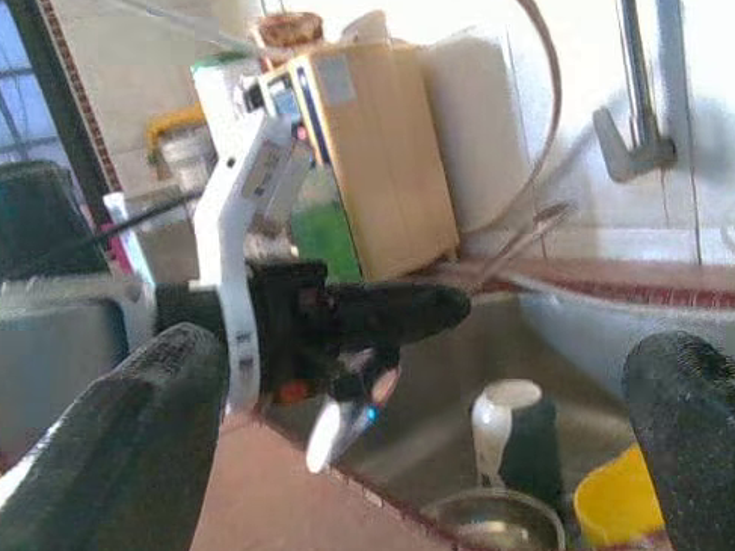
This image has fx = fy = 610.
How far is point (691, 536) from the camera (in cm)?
7.9
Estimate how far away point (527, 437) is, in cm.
53.8
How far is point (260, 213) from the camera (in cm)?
23.7
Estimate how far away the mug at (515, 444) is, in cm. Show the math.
Real size ≈ 10.4 cm
Edge pixels: (510, 379), (520, 492)
Size in the image = sqrt((520 - 510)^2 + (492 - 379)^2) = 113 px
Depth = focal length * real size / size in the image = 610 * 10.4 / 113 = 56.1 cm
